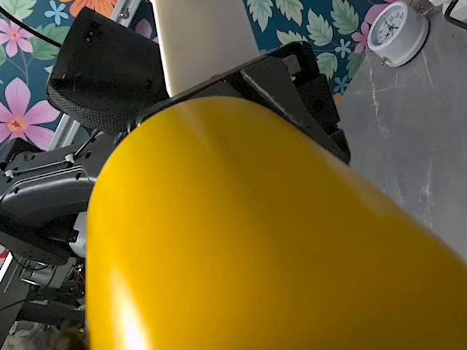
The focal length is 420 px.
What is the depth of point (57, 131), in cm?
71.3
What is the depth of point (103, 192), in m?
0.11
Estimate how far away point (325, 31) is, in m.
0.80
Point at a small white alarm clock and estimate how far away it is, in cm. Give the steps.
Location: (399, 29)
Edge pixels: (376, 18), (418, 50)
Size in pixels = sqrt((418 - 376)**2 + (50 - 18)**2) = 53 px
True size ~ 8.3 cm
Distance = focal length * true size / size in pixels = 420 * 8.3 / 53 = 65.8 cm
